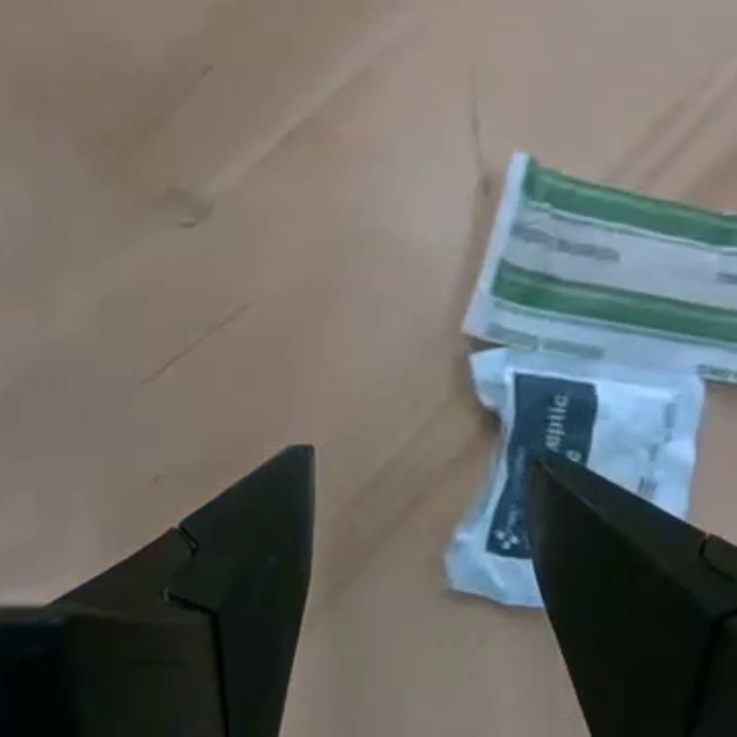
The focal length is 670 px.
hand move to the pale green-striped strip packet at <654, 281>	Right 5.1 cm, then up 2.6 cm, then forward 4.3 cm
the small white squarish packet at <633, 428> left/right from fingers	Right 4.6 cm
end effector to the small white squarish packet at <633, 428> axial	3.2 cm
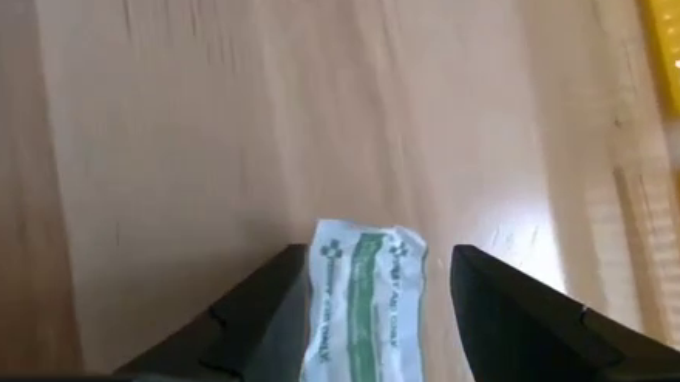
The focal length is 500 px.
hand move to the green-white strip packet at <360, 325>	Left 0.6 cm, then down 1.0 cm, then back 0.8 cm
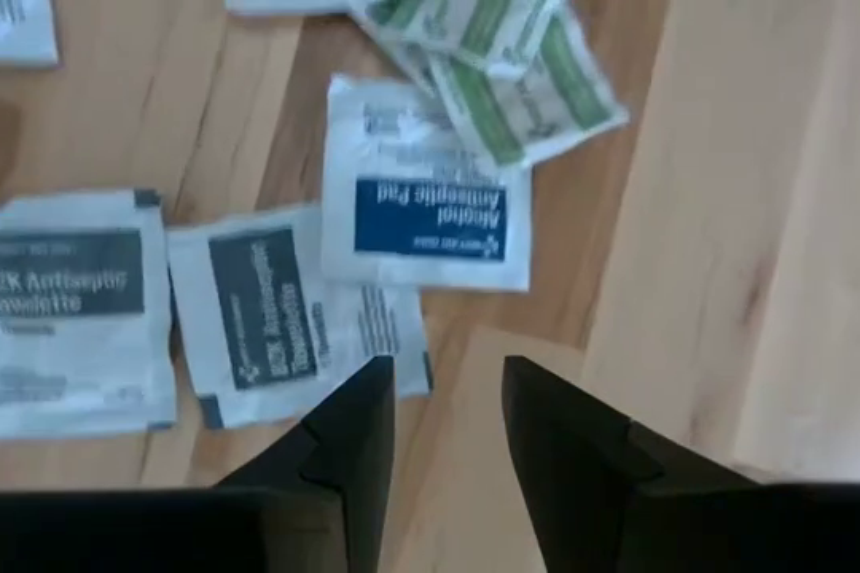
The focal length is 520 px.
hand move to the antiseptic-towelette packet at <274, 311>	Left 4.1 cm, then up 0.8 cm, then forward 1.5 cm
